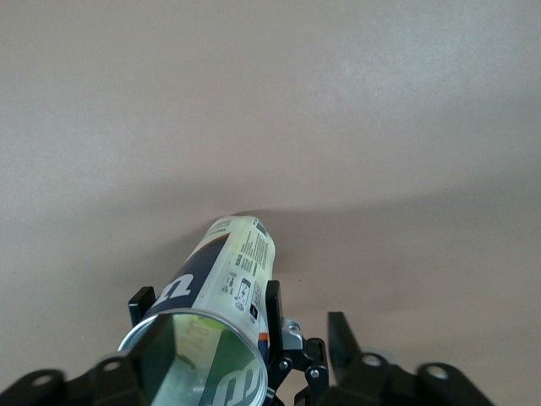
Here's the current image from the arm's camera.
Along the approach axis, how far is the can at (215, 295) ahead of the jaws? Roughly 1.1 cm.
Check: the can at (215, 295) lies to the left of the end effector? yep
